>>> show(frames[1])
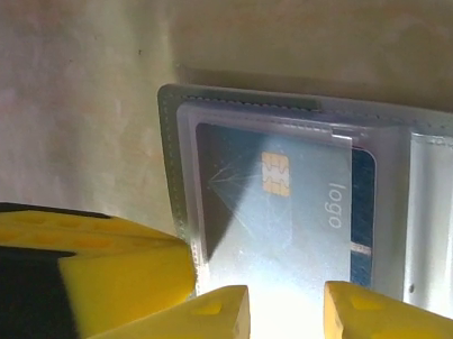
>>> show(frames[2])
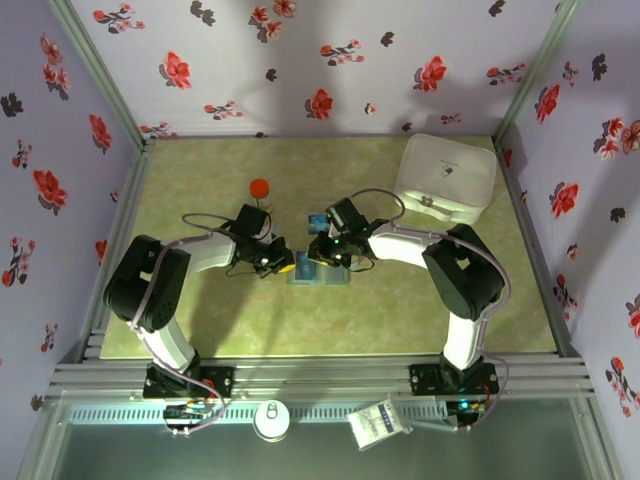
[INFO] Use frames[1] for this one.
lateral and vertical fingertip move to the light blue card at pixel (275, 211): 2 millimetres to the left / 4 millimetres up.
